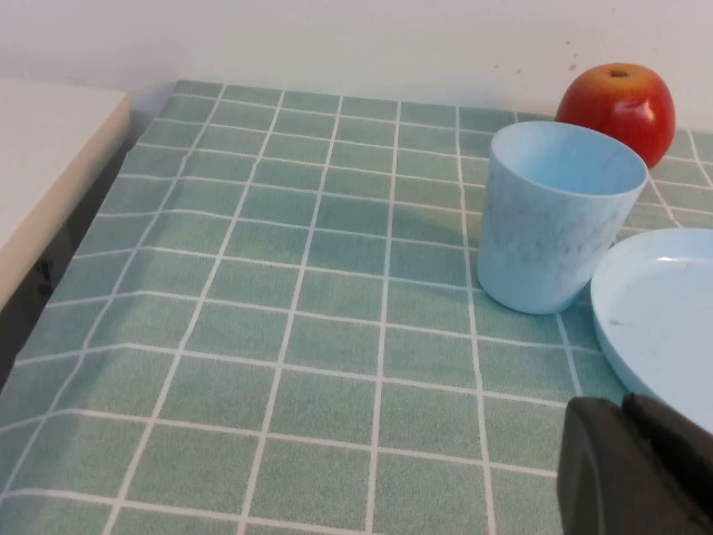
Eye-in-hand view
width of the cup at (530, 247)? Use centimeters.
6.9 centimeters
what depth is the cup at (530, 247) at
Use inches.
13.7 inches
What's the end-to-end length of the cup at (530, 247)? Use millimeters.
104 millimeters
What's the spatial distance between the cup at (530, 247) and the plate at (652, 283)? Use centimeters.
10.8 centimeters
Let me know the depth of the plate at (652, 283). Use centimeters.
40.8 centimeters
